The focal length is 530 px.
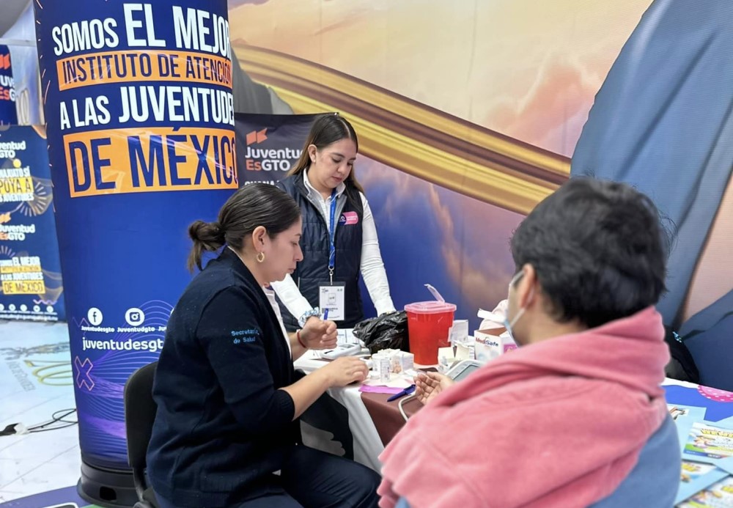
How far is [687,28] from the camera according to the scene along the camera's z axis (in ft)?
7.25

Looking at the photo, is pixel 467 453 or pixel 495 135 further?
pixel 495 135

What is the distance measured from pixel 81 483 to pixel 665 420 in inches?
105

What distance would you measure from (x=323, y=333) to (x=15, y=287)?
5516 mm

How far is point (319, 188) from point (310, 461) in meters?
1.31

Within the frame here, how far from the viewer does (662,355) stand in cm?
71

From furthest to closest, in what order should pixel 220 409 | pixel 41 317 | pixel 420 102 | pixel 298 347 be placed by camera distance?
pixel 41 317 > pixel 420 102 > pixel 298 347 > pixel 220 409

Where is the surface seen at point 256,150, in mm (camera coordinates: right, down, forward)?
(-798, -747, 3811)

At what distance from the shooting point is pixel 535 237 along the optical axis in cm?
72

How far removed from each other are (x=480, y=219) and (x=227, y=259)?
6.55 ft

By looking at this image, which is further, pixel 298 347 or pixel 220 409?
pixel 298 347

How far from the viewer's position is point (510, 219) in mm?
3008

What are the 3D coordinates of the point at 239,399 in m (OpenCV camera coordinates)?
(-0.31, 0.35, 1.27)

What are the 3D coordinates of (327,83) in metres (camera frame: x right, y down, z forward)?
(-0.28, -1.22, 3.77)

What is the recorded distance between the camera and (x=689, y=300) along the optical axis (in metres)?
2.33

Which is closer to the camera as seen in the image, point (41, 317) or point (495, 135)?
point (495, 135)

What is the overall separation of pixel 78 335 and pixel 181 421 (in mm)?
1350

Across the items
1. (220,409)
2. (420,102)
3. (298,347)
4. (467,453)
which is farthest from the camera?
(420,102)

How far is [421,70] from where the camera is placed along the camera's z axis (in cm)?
325

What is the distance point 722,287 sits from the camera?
7.37 ft

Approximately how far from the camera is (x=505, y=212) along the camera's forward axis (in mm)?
3023

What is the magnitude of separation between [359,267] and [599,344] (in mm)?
2014

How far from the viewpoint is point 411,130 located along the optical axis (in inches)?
133
